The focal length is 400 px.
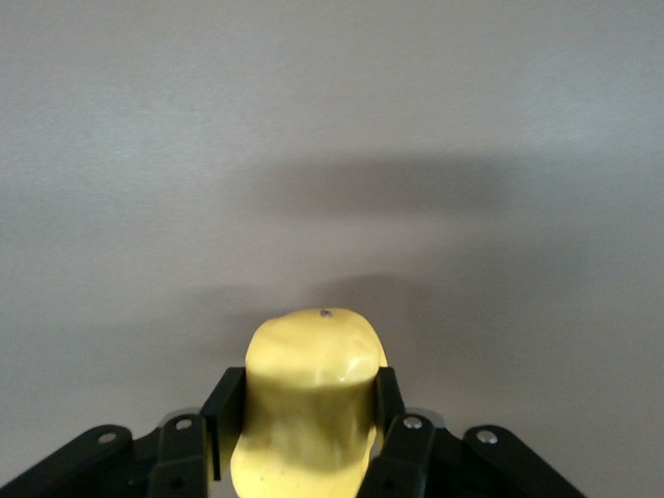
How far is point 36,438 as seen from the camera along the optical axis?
0.783 ft

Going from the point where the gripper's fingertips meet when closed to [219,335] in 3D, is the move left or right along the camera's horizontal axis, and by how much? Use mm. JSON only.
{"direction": "left", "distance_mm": 56}

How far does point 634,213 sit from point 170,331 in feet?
0.88

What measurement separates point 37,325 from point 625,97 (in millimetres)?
343

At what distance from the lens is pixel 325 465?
14.6 cm

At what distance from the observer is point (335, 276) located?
22.4cm

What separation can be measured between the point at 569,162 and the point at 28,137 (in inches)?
11.15

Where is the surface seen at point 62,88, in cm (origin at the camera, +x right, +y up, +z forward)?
(-13.6, 8.2, 19.9)

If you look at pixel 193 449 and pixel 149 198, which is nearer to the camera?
pixel 193 449

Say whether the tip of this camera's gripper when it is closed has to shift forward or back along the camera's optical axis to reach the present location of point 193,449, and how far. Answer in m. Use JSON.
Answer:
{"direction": "back", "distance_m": 0.065}

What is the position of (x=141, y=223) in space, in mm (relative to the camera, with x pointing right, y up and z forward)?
(-104, 16, 214)

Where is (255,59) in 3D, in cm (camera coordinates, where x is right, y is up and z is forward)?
(-4.0, 9.7, 19.9)

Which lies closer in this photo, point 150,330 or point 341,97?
point 341,97

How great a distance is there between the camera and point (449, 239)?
0.729ft

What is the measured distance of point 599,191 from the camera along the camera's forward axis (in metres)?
0.22

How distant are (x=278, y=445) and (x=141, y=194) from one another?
145 millimetres

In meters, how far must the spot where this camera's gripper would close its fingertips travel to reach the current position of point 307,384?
0.02

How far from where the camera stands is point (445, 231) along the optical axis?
0.22 metres

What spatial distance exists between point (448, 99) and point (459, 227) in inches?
2.67

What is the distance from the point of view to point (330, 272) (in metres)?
0.22

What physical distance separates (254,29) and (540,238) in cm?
18.7

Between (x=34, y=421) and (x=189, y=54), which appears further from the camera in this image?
(x=34, y=421)

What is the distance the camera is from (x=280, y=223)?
21.7 centimetres

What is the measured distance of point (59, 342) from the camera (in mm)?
227

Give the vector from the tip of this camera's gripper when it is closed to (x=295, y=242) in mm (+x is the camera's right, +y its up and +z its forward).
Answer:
(-11, 68, 55)

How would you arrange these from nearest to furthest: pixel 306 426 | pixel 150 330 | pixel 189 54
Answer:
1. pixel 306 426
2. pixel 189 54
3. pixel 150 330

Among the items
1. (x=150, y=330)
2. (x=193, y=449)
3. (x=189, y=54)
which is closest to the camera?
(x=193, y=449)
